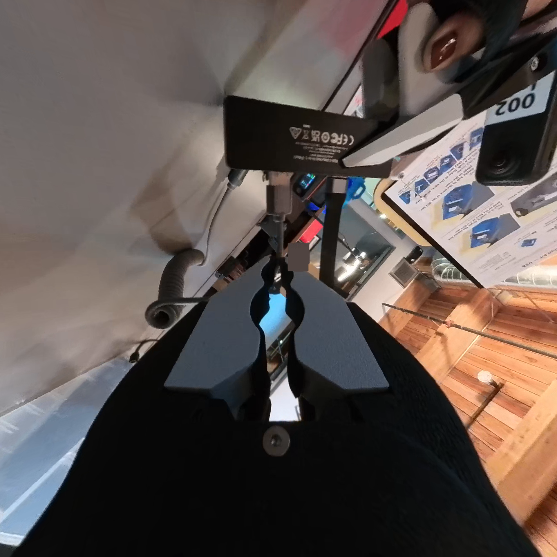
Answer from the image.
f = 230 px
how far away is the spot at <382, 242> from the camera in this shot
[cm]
I'd say 425.4 centimetres.
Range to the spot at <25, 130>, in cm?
Its depth is about 6.0 centimetres.
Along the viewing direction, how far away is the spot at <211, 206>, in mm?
Its depth is about 212 millimetres.
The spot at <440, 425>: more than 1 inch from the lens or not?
Yes
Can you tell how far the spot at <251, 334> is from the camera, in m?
That's 0.081 metres.
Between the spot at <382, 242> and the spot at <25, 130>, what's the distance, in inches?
Approximately 183.7 inches.
